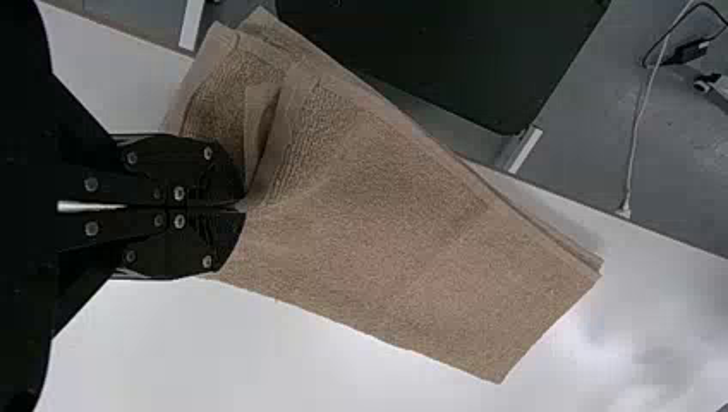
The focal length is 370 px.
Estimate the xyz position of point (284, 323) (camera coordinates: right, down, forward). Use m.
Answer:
(-0.076, 0.107, 0.333)

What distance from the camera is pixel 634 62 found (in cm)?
120.0

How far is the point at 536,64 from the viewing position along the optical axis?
769 mm

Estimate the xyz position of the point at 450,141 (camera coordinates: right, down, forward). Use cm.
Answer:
(25.9, -20.1, 119.2)

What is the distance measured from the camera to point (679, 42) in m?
1.198

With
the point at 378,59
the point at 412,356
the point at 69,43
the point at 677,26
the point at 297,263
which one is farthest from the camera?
the point at 677,26

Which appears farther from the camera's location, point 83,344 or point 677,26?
point 677,26

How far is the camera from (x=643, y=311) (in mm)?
465

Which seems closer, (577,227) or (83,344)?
(83,344)

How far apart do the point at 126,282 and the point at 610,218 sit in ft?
1.409

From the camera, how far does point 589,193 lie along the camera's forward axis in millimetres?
1462

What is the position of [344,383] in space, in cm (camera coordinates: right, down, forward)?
(-2.7, 19.3, 39.9)

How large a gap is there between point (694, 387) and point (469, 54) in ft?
2.303

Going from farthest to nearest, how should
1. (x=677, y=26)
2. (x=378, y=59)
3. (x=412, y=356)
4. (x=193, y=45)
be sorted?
(x=677, y=26)
(x=193, y=45)
(x=378, y=59)
(x=412, y=356)

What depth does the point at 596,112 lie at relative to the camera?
126.9 cm

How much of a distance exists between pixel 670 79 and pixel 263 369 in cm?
156.6

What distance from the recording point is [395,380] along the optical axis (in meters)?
0.418

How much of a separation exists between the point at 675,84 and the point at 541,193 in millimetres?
1377

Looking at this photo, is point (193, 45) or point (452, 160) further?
point (193, 45)

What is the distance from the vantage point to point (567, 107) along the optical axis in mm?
1236

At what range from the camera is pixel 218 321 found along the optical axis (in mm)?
314

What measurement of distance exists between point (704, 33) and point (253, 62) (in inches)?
62.49

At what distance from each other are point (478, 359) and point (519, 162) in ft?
3.063
